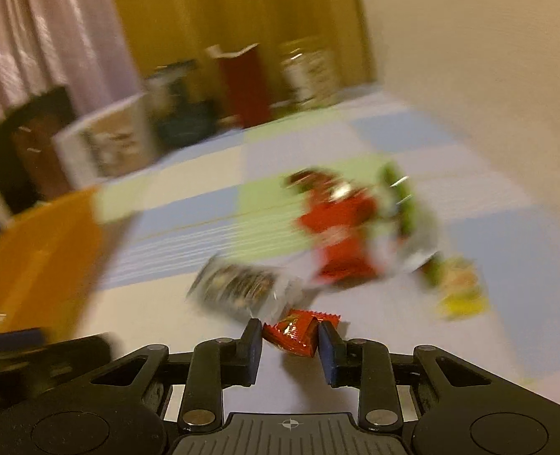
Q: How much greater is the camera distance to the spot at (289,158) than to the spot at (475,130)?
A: 90 millimeters
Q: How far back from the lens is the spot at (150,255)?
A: 304 millimeters
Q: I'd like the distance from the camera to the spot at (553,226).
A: 190 millimeters
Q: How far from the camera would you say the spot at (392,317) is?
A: 178 millimeters
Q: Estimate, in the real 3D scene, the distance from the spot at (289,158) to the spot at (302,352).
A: 312 millimeters
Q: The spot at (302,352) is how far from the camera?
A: 129 millimeters
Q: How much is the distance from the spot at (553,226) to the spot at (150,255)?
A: 387 millimeters
